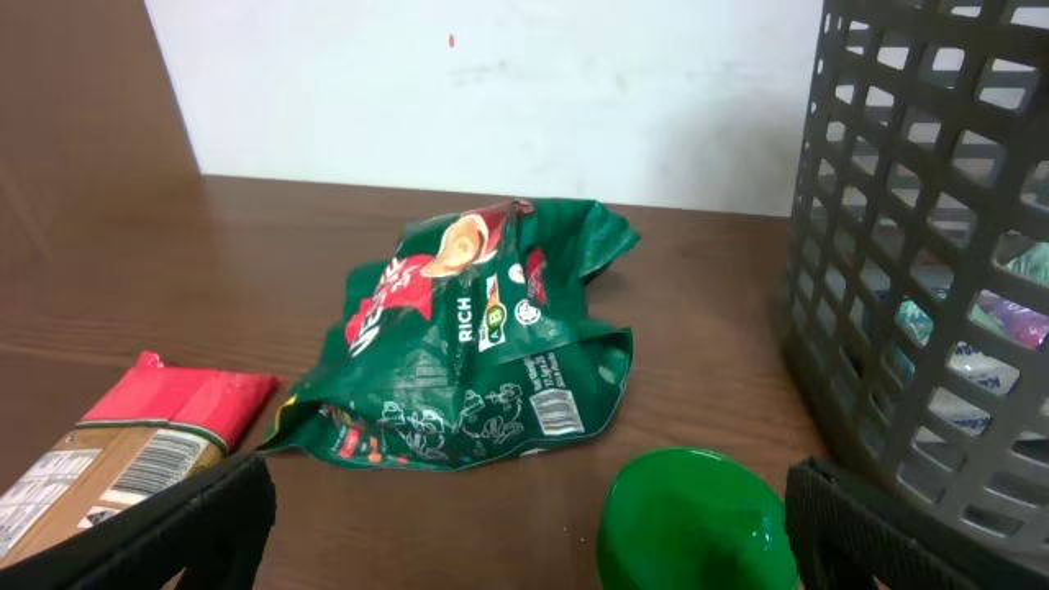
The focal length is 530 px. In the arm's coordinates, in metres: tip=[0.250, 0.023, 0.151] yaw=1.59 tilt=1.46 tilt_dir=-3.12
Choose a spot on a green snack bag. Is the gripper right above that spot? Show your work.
Green snack bag: pixel (467, 376)
Spot straight below the gripper: below the picture
Gap right in the picture ≈ -0.029 m
Gap up in the picture ≈ 0.145 m
Picture right, in the arm's axes = (cos(yaw), sin(yaw)) = (cos(1.59), sin(1.59)) = (-0.019, 1.000)
Picture up, in the arm's axes = (-sin(yaw), cos(yaw)) = (-1.000, -0.019)
Move = gap right · picture right + gap up · picture up = -0.029 · (-0.019, 1.000) + 0.145 · (-1.000, -0.019) = (-0.144, -0.032) m
Target = tip + move = (0.250, 0.023) + (-0.144, -0.032) = (0.106, -0.009) m
Length of the move = √((-0.144)² + (-0.032)²) = 0.148 m
Lined up (within 0.02 m)? 0.148 ≥ 0.02, so no
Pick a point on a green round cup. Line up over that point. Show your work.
Green round cup: pixel (694, 535)
Spot straight below the gripper: below the picture
Gap right in the picture ≈ 0.058 m
Gap up in the picture ≈ 0.046 m
Picture right, in the arm's axes = (cos(yaw), sin(yaw)) = (cos(1.59), sin(1.59)) = (-0.019, 1.000)
Picture up, in the arm's axes = (-sin(yaw), cos(yaw)) = (-1.000, -0.019)
Move = gap right · picture right + gap up · picture up = 0.058 · (-0.019, 1.000) + 0.046 · (-1.000, -0.019) = (-0.047, 0.057) m
Target = tip + move = (0.250, 0.023) + (-0.047, 0.057) = (0.203, 0.080) m
Length of the move = √((-0.047)² + 0.057²) = 0.074 m
Already lined up (within 0.02 m)? 0.074 ≥ 0.02, so no
